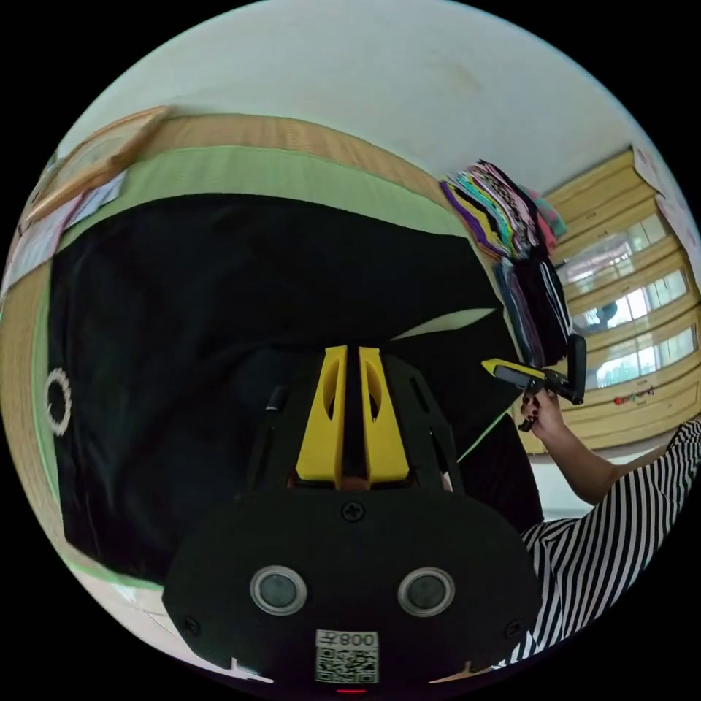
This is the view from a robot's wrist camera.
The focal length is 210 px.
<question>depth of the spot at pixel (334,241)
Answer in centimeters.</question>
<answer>36.5 cm</answer>
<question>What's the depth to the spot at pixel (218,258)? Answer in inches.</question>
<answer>9.8 in</answer>
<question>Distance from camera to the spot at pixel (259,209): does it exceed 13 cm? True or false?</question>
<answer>true</answer>
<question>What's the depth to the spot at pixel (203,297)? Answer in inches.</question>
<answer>9.0 in</answer>
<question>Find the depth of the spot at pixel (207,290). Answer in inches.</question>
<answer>9.2 in</answer>
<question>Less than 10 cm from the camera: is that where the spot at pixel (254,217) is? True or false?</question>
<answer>false</answer>
